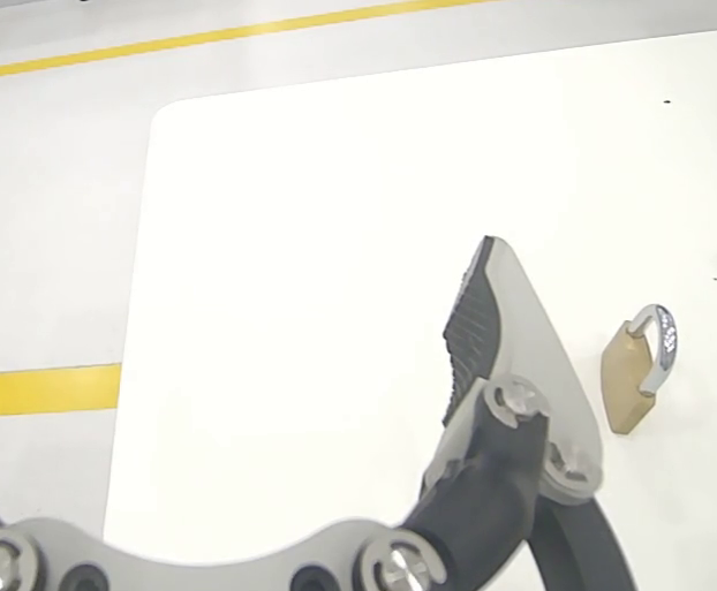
<question>Point (247, 487) — depth?</question>
<answer>10.9in</answer>
<question>Which one's further back, point (597, 202) or point (67, 336)?</question>
<answer>point (67, 336)</answer>
<question>What distance separates point (223, 350) from the camera?</question>
<answer>12.5in</answer>
<question>which one is more distant point (624, 451) or point (422, 19)</question>
<answer>point (422, 19)</answer>
<question>Please compute the straight-line distance between point (247, 487) and point (620, 38).</question>
<answer>77.6in</answer>
<question>Determine the distance from point (597, 202) to point (624, 451).</question>
<answer>6.5in</answer>
<question>Please give distance of point (67, 336) from point (223, 350).</question>
<answer>38.0in</answer>
